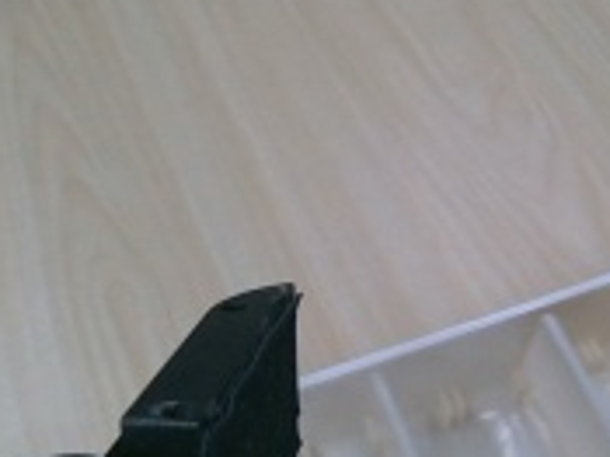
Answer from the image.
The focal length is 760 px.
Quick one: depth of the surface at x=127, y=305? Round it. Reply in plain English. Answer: Estimated at 28 centimeters.
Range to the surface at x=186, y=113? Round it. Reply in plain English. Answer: Roughly 33 centimeters from the viewpoint.
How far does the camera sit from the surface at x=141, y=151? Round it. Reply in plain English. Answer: That's 32 centimeters.
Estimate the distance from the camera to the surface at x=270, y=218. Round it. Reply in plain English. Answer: 30 centimeters from the camera.
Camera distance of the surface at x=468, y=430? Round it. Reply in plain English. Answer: The surface at x=468, y=430 sits about 24 centimeters away.
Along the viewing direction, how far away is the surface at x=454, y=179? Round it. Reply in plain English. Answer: 30 centimeters, roughly.
